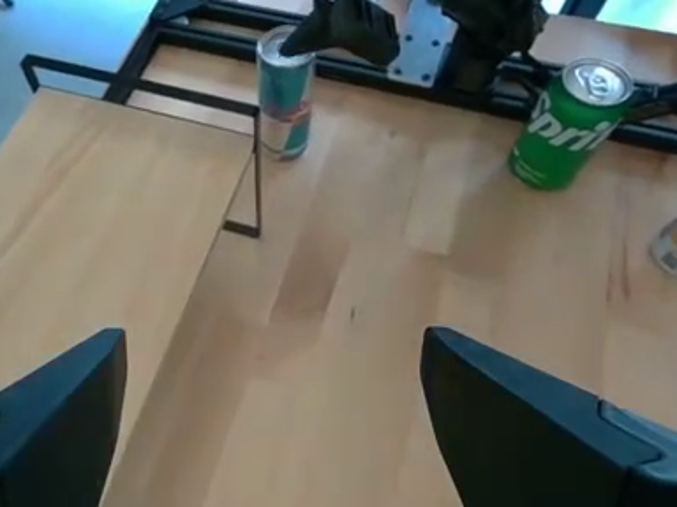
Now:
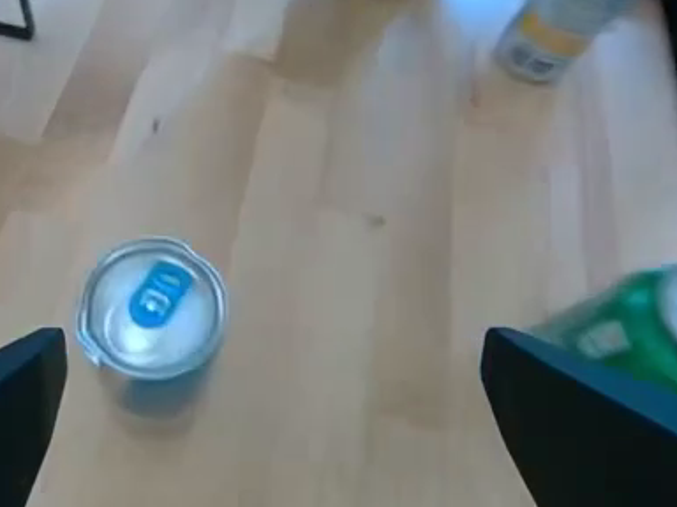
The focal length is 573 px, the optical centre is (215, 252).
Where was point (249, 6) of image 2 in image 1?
[427, 206]
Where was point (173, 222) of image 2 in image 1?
[367, 398]
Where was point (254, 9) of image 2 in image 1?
[431, 209]
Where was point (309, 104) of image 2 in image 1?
[476, 299]
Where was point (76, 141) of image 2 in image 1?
[294, 326]
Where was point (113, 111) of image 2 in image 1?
[321, 301]
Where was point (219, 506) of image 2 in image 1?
out of view
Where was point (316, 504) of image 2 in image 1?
out of view
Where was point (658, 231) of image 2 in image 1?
out of view
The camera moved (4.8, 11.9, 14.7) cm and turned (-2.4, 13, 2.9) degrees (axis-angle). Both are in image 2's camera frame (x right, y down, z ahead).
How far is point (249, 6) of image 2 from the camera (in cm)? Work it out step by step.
Match in image 1: (427, 206)
Lens distortion: small
Corrected for the turn = (427, 206) rotated by (2.4, -13, -2.9) degrees = (286, 178)
Parallax in y = 178 - 6 = 172 px
Pixels from centre = 178 - 252 = -74 px
Depth = (focal length · move down - pixels from centre · move ahead) / parallax = (573 · 11.9 - (-74) · 14.7) / 172 = (6818.7 - (-1087.8)) / 172 = 7906.5 / 172 = 46.0 cm
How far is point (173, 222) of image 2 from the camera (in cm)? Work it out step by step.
Match in image 1: (367, 398)
Lens distortion: small
Corrected for the turn = (367, 398) rotated by (2.4, -13, -2.9) degrees = (239, 364)
Parallax in y = 364 - 222 = 142 px
Pixels from centre = 364 - 252 = 112 px
Depth = (focal length · move down - pixels from centre · move ahead) / parallax = (573 · 11.9 - 112 · 14.7) / 142 = (6818.7 - 1646.4) / 142 = 5172.3 / 142 = 36.4 cm
